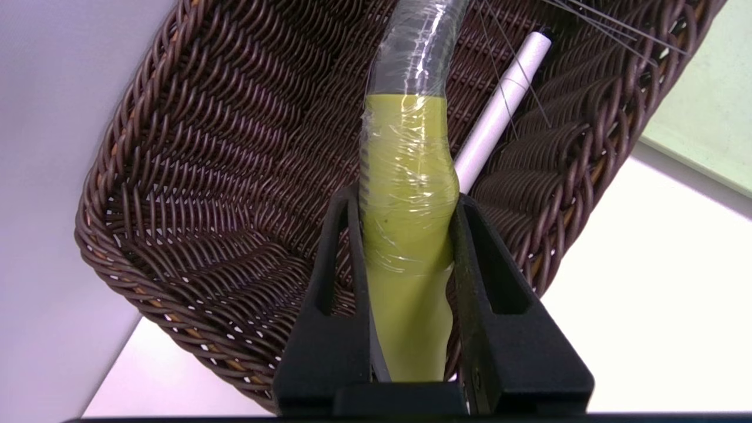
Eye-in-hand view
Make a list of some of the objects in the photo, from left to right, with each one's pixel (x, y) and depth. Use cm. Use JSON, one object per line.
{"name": "brown wicker basket", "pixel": [207, 192], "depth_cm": 23.5}
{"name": "white tube", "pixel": [513, 86], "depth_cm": 23.1}
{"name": "pale green board", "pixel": [704, 123], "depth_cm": 21.7}

